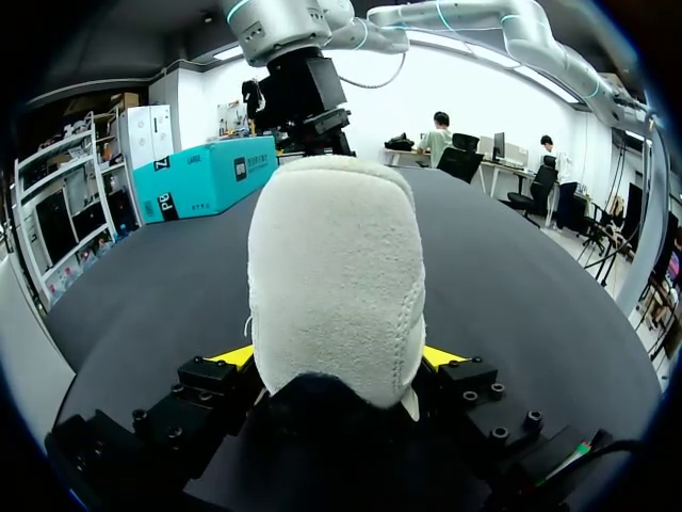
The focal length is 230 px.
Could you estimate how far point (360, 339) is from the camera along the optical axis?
0.066 metres

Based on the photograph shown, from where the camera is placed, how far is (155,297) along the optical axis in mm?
192

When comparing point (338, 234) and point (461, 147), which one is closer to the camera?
point (338, 234)

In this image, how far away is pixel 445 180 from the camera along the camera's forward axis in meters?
0.683

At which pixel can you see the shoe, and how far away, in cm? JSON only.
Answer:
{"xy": [336, 267], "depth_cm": 6.7}

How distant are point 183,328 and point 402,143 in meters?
2.815

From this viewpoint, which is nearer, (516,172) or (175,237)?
(175,237)

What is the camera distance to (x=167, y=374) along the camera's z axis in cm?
11.6

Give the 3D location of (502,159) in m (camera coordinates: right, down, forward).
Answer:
(2.293, -1.431, 2.296)

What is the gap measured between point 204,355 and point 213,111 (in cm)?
399.8

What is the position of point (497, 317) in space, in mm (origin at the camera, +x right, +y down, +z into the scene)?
(140, 49, 159)

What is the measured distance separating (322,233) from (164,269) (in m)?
0.294

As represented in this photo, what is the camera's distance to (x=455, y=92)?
2209mm

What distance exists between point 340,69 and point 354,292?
11.157 feet

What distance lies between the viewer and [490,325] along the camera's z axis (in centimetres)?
15.2

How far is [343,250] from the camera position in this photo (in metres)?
0.067

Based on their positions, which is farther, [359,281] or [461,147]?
[461,147]

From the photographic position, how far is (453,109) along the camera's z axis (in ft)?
7.722
